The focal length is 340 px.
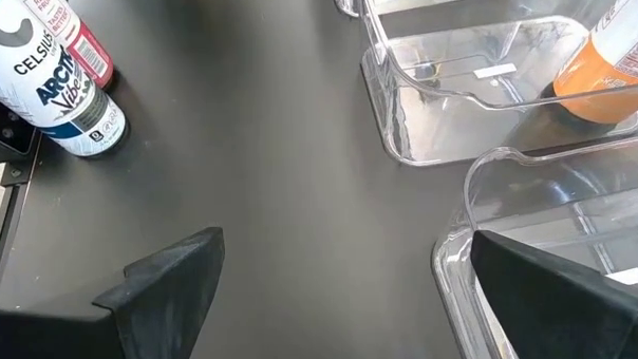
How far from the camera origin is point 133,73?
1.158ft

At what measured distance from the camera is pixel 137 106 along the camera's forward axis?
33.4 cm

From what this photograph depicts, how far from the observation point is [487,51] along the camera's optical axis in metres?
0.343

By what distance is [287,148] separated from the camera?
30.6 centimetres

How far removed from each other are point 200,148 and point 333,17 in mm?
205

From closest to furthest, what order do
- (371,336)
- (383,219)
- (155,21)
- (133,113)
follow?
(371,336) → (383,219) → (133,113) → (155,21)

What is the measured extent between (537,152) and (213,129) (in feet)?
0.936

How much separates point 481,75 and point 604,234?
170 millimetres

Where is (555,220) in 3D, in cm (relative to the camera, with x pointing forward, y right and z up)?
(26.7, 18.4, -3.2)

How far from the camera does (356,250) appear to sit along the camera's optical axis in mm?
263

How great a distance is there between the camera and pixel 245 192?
0.949ft

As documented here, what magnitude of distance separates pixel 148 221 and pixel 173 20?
0.239 metres

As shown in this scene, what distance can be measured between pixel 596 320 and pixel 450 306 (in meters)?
0.190

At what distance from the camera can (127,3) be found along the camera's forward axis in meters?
0.403

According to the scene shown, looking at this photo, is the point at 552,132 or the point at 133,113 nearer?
the point at 552,132

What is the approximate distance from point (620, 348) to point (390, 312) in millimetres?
193

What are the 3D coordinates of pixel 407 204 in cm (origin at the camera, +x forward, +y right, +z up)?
(27.8, 7.1, -2.0)

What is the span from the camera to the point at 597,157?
287 millimetres

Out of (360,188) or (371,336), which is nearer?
(371,336)

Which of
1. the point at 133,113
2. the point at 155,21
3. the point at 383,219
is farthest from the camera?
the point at 155,21

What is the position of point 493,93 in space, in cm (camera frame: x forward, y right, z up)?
(32.1, 16.3, 8.0)

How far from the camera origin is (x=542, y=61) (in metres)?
0.334
